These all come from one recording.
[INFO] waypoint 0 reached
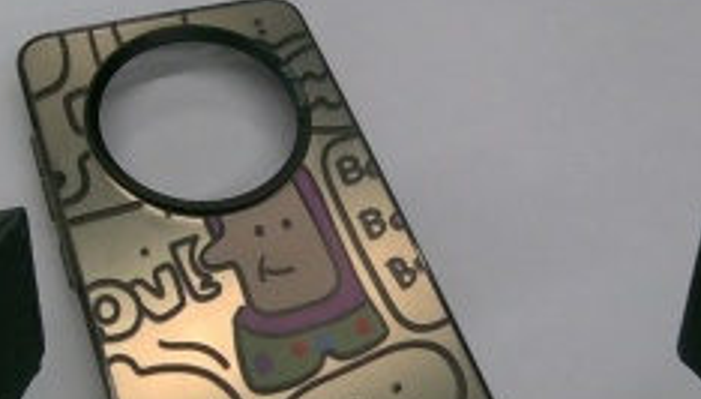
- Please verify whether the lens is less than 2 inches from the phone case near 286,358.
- no
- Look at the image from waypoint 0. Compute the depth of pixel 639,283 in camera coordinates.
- 7.3 inches
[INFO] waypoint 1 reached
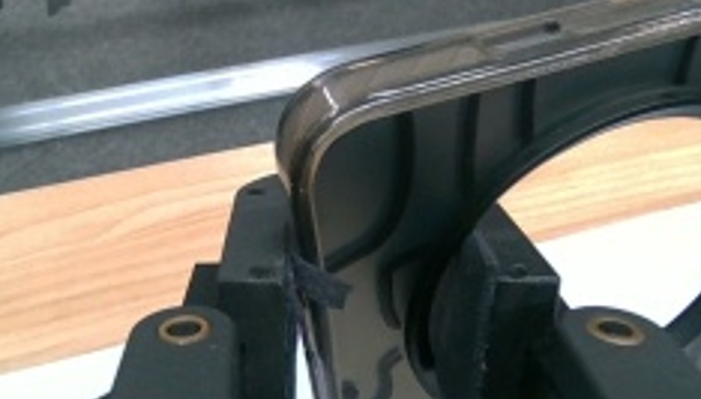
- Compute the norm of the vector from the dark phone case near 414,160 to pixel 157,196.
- 10.2 inches
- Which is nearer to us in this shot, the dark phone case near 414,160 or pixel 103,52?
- the dark phone case near 414,160
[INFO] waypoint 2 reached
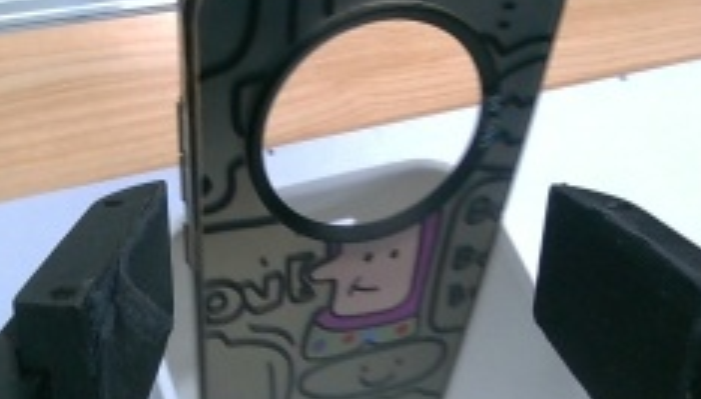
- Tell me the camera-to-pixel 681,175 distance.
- 13.3 inches
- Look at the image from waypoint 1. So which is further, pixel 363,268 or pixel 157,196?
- pixel 157,196
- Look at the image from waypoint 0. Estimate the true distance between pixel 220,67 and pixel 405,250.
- 3.0 inches
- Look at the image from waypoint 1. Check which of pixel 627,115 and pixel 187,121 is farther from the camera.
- pixel 187,121
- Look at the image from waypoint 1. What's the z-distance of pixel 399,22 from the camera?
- 56.1 inches
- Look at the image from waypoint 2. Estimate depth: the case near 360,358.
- 7.2 inches
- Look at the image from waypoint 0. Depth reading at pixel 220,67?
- 7.2 inches
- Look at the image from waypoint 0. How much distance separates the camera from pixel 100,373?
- 5.0 inches
